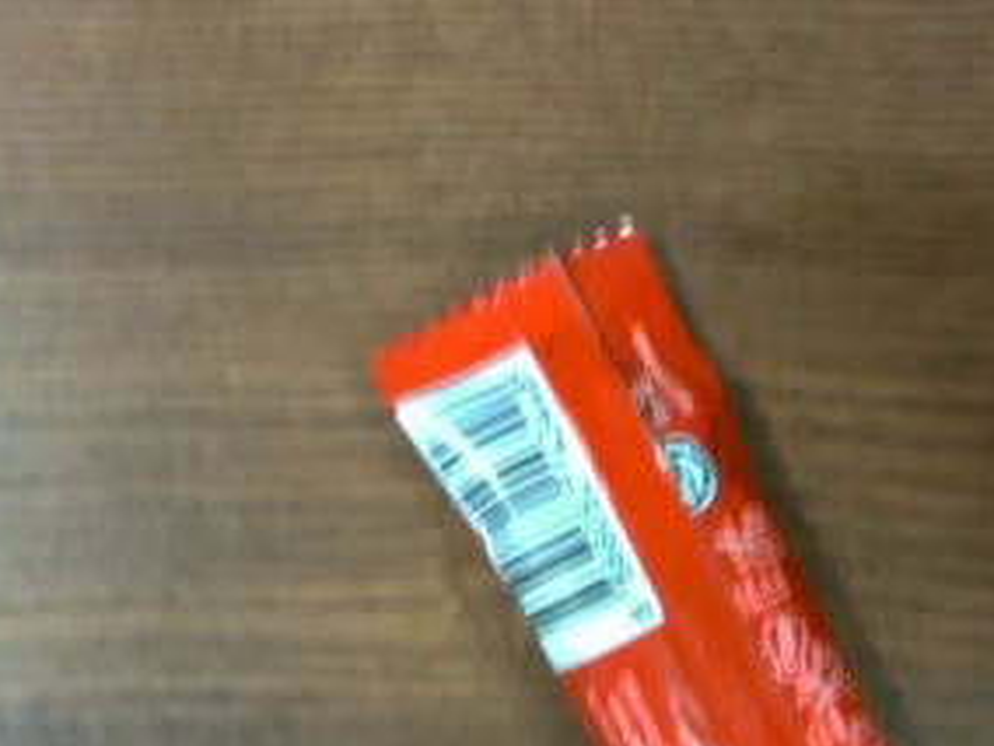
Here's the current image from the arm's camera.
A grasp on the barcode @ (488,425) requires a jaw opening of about 0.014 meters.
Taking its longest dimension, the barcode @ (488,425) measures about 0.032 meters.
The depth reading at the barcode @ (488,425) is 0.122 meters.
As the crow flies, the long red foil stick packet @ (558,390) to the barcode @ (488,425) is 0.008 meters.
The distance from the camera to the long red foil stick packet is 0.122 meters.
